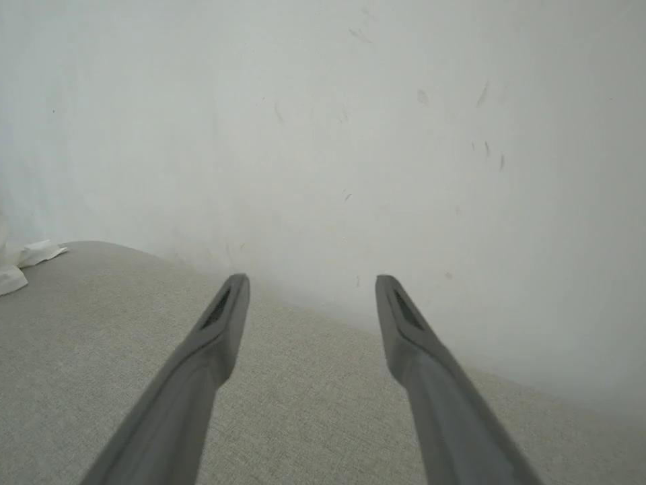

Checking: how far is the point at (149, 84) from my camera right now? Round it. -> 55 centimeters.
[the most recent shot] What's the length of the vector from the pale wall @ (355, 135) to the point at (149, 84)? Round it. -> 39 centimeters.
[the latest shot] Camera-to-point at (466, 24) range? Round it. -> 32 centimeters.
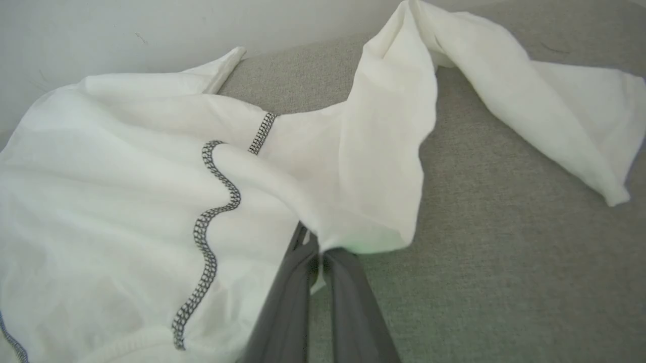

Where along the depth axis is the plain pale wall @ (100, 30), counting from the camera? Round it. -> 33 centimeters.
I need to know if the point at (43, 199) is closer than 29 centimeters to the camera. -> Yes.
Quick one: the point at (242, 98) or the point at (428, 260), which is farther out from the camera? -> The point at (242, 98).
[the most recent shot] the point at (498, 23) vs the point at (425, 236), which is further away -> The point at (498, 23).
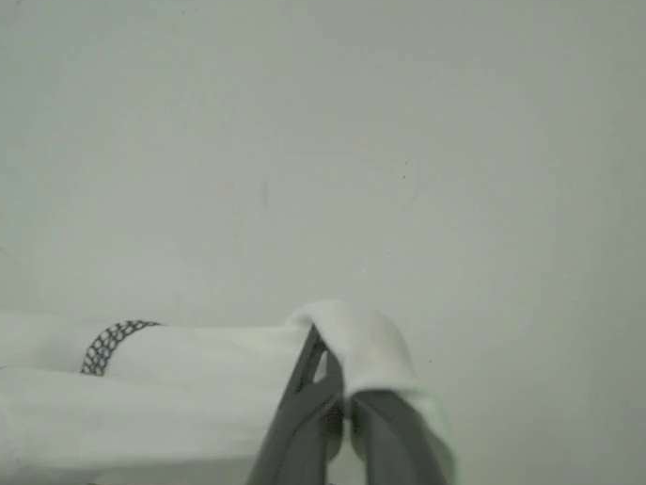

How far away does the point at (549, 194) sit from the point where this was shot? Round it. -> 16 centimeters.
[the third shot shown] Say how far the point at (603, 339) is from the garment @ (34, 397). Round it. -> 20 centimeters.
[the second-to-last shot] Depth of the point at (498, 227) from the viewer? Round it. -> 12 centimeters.
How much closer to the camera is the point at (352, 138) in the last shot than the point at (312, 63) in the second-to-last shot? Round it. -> 5 centimeters.
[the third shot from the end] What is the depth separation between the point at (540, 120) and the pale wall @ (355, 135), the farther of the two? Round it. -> 9 centimeters.
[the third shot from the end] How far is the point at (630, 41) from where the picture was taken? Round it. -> 27 centimeters.
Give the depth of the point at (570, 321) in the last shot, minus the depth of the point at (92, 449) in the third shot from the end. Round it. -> -4 centimeters.
